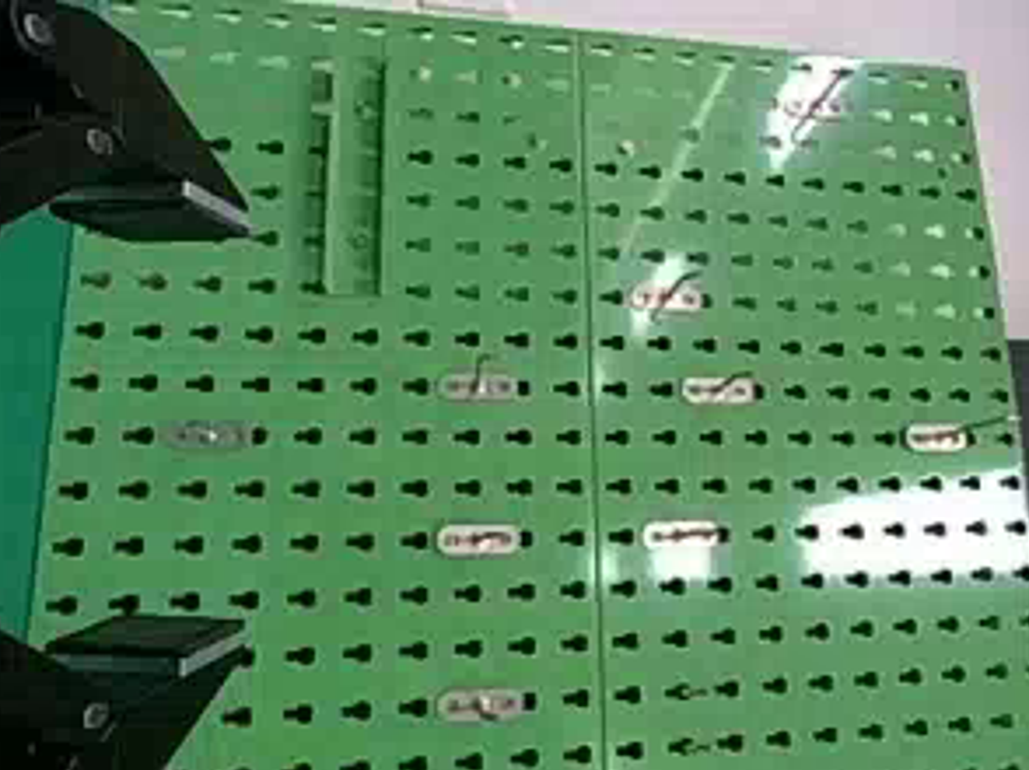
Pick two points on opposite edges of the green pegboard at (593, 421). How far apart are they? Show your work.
Real span ≈ 109.1 cm
Edge pixels: (57, 421), (1009, 421)
Span in the image = 1009 - 57 = 952 px
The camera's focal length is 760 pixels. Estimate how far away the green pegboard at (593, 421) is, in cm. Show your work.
Depth = focal length · real span / span in the image = 760 · 109.1 / 952 = 87.1 cm
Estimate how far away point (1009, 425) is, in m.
0.949
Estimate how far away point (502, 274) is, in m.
0.870
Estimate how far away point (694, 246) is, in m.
0.922
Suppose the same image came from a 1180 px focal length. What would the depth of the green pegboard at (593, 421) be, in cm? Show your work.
Depth = focal length · real span / span in the image = 1180 · 109.1 / 952 = 135.2 cm
